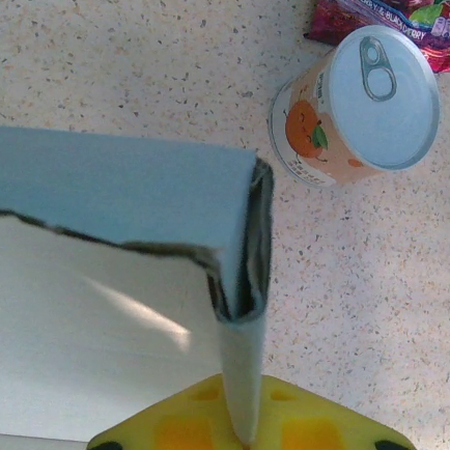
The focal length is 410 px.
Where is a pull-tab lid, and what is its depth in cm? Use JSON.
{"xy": [356, 107], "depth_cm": 20.3}
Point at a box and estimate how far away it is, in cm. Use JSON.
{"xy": [247, 430], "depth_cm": 6.5}
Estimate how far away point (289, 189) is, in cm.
25.6
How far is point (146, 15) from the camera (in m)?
0.221
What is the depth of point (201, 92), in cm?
23.4
